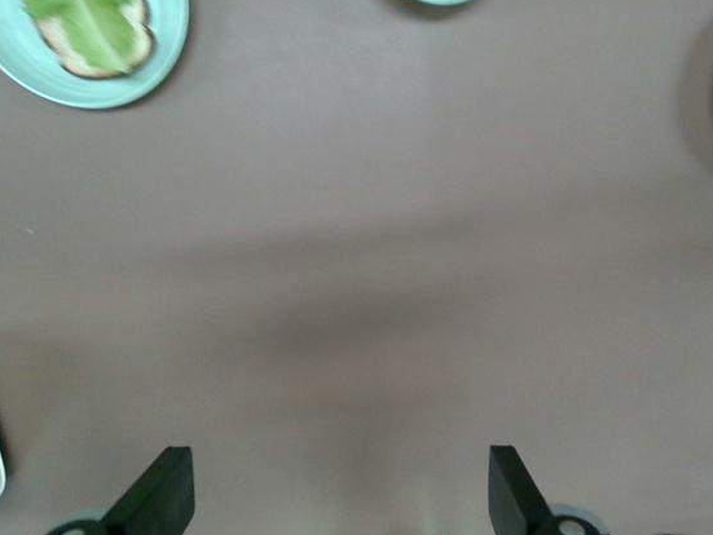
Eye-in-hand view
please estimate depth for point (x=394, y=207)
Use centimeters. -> approximately 55.5 cm
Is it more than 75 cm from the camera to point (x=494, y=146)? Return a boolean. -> false
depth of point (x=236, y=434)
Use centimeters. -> approximately 62.4 cm
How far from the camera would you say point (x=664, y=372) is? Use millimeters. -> approximately 631 mm
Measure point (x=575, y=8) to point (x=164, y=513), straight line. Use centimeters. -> approximately 57.6 cm
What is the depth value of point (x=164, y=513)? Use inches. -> approximately 5.2 in
